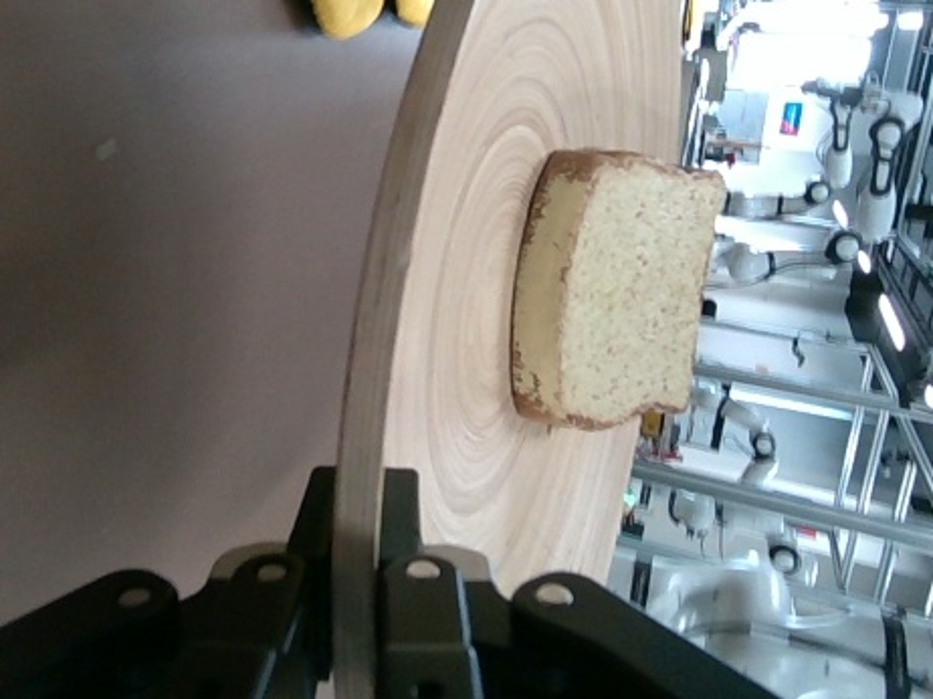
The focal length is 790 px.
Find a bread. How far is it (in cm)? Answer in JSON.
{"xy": [618, 237], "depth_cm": 24.2}
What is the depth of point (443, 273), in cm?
18.1
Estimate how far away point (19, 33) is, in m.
0.245
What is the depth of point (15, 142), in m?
0.249
